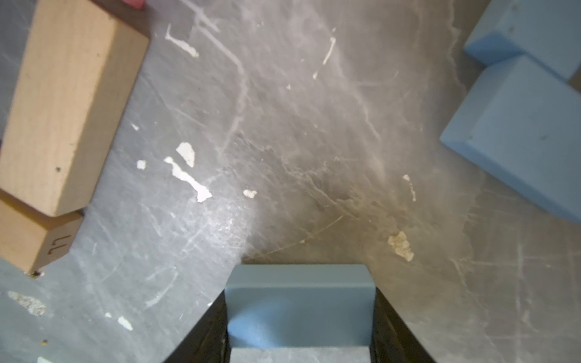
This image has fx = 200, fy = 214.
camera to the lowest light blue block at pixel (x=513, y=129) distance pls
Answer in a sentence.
The range from the camera to the lowest light blue block at pixel (x=513, y=129) is 6.9 cm.

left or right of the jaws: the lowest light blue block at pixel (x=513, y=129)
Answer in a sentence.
With the gripper as reference, the lowest light blue block at pixel (x=513, y=129) sits to the right.

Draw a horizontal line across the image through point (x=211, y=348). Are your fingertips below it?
No.

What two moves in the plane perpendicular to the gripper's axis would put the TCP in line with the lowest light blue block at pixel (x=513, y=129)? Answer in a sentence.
The sideways and vertical offset from the gripper's axis to the lowest light blue block at pixel (x=513, y=129) is 7.3 cm right and 7.2 cm up.

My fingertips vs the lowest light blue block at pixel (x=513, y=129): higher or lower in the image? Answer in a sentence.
In the image, the fingertips appear lower than the lowest light blue block at pixel (x=513, y=129).

